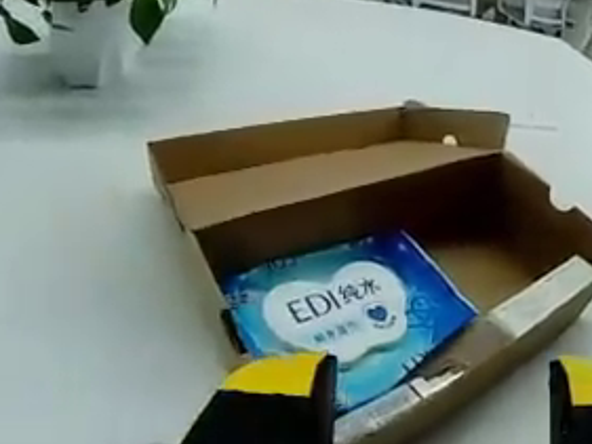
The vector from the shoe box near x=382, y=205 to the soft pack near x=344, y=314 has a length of 0.094 m.
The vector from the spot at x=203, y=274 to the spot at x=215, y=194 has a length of 0.103 m.
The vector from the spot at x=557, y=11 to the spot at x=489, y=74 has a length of 2.611 m.
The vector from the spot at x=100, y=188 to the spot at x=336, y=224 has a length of 0.250 m.
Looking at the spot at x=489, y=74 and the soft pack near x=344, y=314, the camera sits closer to the soft pack near x=344, y=314.
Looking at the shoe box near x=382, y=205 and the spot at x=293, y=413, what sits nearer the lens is the spot at x=293, y=413.
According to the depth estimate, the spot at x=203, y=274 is 0.254 m from the camera.
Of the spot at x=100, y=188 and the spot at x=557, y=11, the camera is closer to the spot at x=100, y=188.
